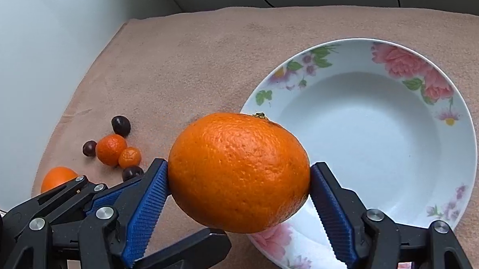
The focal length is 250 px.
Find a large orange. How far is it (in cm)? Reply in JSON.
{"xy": [239, 173], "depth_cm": 9.4}
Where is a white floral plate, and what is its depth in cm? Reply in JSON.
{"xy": [377, 136], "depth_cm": 16.3}
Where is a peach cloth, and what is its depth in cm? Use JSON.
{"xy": [196, 56], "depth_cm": 30.4}
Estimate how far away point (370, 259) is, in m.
0.052
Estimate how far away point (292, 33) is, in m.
0.258
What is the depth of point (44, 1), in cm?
32.1
